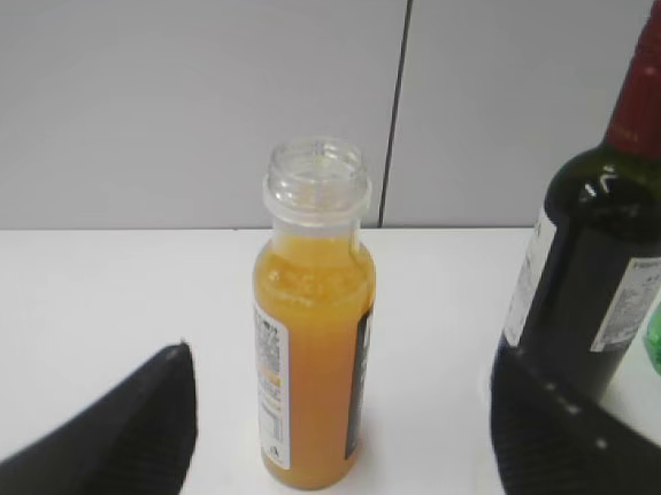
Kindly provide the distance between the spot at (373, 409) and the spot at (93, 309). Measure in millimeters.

214

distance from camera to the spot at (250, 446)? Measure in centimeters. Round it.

33

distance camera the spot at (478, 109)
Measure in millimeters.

443

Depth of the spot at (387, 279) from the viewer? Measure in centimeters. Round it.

44

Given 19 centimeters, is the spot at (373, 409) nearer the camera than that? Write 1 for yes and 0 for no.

0

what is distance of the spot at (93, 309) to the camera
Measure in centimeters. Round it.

41

